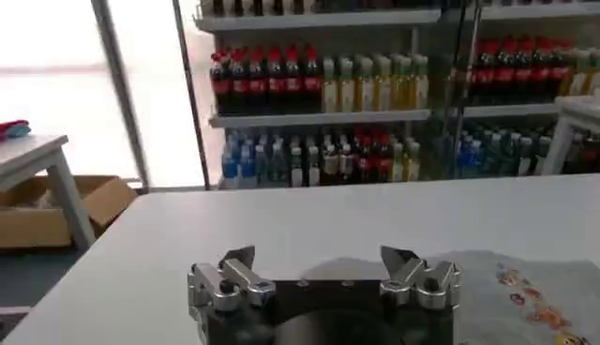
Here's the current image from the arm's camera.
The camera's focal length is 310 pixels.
[request] How far into the scene is pixel 332,235, counting from the camera? A rough figure will do.
[reply] About 0.4 m.
[request] If you stretched a string from pixel 332,235 straight to pixel 25,211, how long would it be? A rough figure will do.
[reply] Around 1.9 m, point to point.
[request] Which of these two is further from the camera: pixel 25,211, pixel 441,24?
[reply] pixel 25,211
[request] quick q: pixel 140,171 under 1 m from the cam?
[reply] no
[request] How far is pixel 482,172 from me, looking through this camera? A rough figure will do.
[reply] The depth is 1.4 m.
